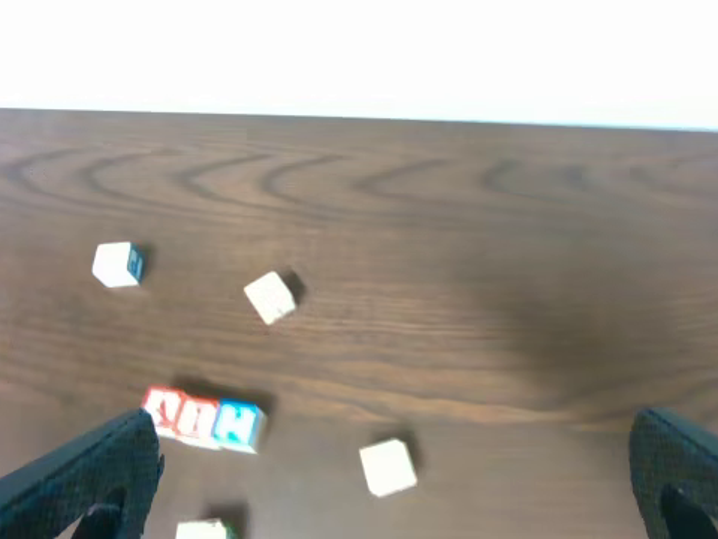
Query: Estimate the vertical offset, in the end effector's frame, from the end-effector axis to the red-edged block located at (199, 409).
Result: Down 186 millimetres
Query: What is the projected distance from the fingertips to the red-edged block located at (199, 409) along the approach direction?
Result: About 224 millimetres
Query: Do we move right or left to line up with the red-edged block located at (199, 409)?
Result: Left
